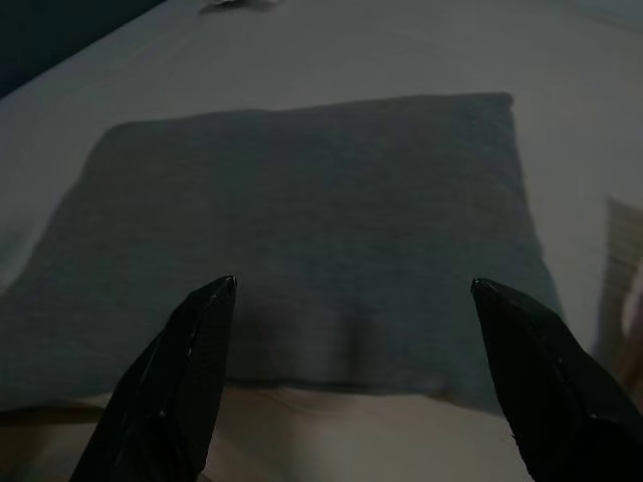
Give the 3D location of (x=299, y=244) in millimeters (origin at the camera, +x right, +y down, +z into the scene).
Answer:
(-12, 6, 258)

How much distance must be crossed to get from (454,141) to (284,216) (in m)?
0.146

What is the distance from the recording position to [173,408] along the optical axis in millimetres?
69

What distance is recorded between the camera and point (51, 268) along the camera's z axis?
0.287 m

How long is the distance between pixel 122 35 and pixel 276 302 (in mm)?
776

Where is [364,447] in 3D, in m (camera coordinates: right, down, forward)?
(0.032, 0.145, 0.276)

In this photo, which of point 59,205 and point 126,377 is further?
point 59,205

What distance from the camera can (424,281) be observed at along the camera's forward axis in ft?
0.802

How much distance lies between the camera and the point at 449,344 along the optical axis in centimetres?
23.3

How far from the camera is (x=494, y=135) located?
32.7 cm

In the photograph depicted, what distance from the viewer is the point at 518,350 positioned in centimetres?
8.6

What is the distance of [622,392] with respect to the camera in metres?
0.069

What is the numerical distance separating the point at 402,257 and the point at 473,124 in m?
0.151

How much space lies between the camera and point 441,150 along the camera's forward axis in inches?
11.88

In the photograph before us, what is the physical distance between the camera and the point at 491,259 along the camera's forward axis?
0.254 meters

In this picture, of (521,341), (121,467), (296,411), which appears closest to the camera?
(121,467)

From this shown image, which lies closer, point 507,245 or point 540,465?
point 540,465

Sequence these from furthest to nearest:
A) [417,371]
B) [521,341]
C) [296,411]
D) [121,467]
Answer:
1. [296,411]
2. [417,371]
3. [521,341]
4. [121,467]

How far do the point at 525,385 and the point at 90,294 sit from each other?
269 mm

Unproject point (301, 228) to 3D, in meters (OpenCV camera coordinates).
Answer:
(-0.010, -0.004, 0.264)

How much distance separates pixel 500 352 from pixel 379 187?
0.191 meters

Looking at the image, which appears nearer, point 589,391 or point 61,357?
point 589,391
